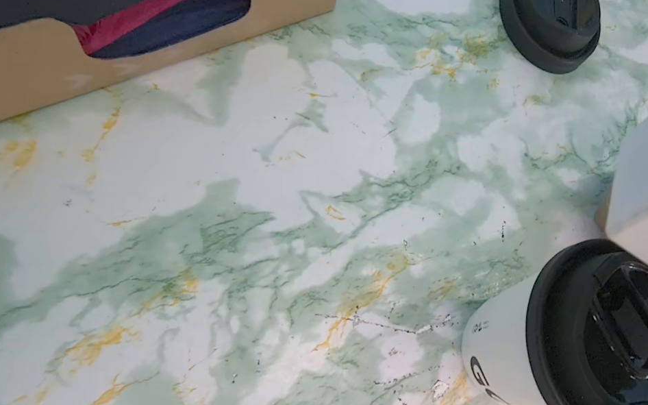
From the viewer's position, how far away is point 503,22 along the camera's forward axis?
1.191ft

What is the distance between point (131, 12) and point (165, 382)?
0.163m

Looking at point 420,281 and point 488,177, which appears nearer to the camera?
point 420,281

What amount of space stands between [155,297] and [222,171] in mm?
72

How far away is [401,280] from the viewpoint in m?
0.288

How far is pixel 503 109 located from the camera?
34.0 cm

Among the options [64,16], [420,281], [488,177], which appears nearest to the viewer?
[64,16]

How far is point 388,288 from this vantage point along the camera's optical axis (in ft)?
0.936

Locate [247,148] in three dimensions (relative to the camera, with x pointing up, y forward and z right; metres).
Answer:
(0.028, 0.297, -0.039)

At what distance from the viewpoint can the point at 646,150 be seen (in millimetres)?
89

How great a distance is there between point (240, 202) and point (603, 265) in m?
0.198

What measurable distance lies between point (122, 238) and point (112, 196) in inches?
0.82

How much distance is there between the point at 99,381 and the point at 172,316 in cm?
4.0

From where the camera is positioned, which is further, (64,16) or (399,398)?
(399,398)

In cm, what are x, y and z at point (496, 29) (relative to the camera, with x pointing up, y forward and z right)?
(13.0, 36.0, 13.8)

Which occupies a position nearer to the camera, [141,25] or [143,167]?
[141,25]

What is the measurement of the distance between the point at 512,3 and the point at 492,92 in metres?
0.071

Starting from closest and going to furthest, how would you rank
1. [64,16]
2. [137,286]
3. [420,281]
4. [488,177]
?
1. [64,16]
2. [137,286]
3. [420,281]
4. [488,177]

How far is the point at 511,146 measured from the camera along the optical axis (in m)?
0.332

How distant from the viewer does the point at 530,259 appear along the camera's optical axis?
0.307 m

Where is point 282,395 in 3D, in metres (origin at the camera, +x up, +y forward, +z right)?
(-0.098, 0.259, -0.020)

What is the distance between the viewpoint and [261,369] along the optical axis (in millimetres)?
262

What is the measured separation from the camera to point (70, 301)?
10.26 inches
